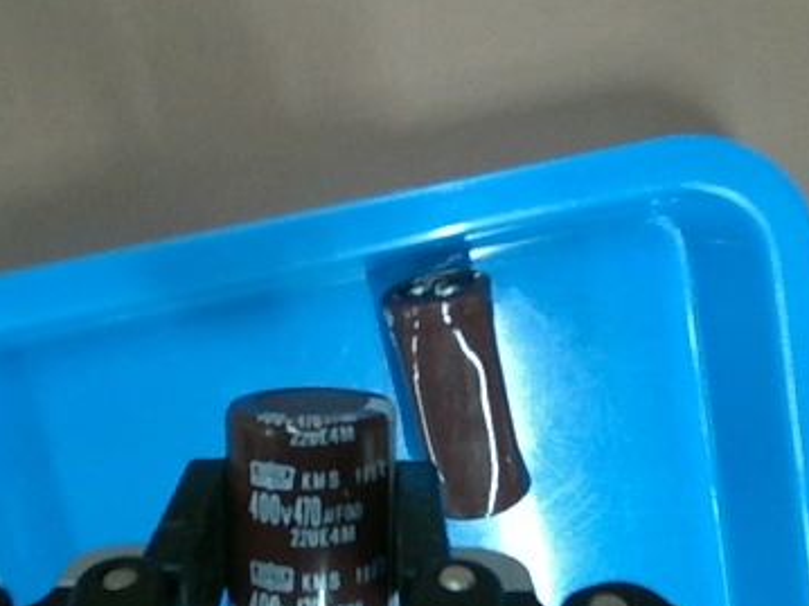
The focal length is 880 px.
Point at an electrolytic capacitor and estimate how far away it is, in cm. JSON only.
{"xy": [438, 314], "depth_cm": 22.3}
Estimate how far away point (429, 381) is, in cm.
22.5
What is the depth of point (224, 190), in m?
0.24
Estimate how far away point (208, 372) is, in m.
0.25
